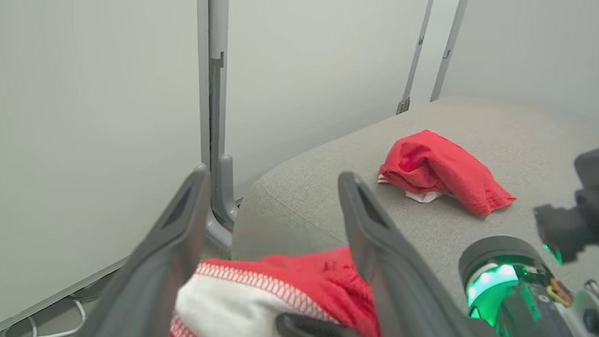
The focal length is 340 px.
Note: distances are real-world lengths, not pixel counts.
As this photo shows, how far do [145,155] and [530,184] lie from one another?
71.7 cm

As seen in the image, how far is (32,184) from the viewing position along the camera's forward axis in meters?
0.519

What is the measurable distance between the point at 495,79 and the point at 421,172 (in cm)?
101.8

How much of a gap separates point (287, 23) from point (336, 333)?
0.813 meters

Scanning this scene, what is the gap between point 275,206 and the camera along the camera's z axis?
54.0cm

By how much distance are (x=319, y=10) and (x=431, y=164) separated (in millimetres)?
601

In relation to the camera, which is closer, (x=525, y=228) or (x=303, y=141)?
(x=525, y=228)

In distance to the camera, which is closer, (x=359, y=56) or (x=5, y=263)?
(x=5, y=263)

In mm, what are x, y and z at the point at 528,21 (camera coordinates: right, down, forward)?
(777, -501, 1130)

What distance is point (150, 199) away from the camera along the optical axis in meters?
0.718

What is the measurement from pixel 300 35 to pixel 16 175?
68.7cm

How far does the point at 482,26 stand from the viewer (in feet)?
4.054

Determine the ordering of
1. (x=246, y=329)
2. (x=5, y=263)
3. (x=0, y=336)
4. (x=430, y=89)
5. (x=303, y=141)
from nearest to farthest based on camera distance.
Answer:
(x=246, y=329)
(x=5, y=263)
(x=0, y=336)
(x=303, y=141)
(x=430, y=89)

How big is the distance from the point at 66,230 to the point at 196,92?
365 mm

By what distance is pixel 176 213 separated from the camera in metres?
0.085

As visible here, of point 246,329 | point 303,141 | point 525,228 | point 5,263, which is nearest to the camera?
point 246,329

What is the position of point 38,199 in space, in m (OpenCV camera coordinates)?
(-0.438, 0.052, 0.537)

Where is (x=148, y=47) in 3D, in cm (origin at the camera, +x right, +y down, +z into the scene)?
(-27.2, -21.9, 58.5)

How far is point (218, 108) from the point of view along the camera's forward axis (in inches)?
30.10

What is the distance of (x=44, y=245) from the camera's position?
572mm

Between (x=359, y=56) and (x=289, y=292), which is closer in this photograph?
(x=289, y=292)

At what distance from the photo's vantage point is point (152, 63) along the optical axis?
60.2 centimetres

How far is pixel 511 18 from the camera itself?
3.809 feet
